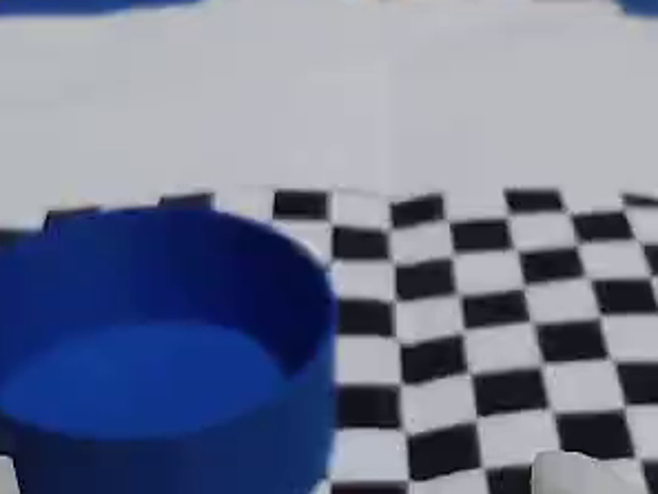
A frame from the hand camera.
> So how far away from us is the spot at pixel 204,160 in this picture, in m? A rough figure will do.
0.44 m
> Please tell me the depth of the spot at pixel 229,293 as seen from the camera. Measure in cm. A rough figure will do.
35 cm
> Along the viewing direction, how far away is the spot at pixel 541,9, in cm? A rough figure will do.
57 cm
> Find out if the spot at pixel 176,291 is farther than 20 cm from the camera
yes
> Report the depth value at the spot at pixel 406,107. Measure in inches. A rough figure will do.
19 in
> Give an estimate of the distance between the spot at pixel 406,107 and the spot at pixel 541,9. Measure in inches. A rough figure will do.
5 in
